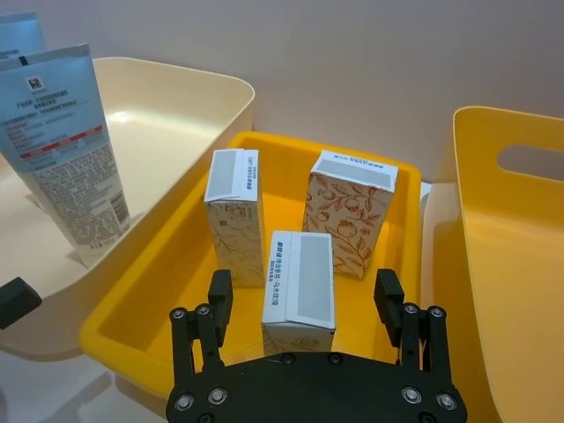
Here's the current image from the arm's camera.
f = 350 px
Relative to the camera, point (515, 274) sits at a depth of 0.324 meters.
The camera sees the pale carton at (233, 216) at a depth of 0.229 meters.
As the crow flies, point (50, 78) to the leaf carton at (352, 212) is 0.218 meters.
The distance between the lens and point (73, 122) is 0.229 meters.
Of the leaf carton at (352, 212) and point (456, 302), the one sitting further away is the leaf carton at (352, 212).
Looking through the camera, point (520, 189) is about 0.349 meters away.
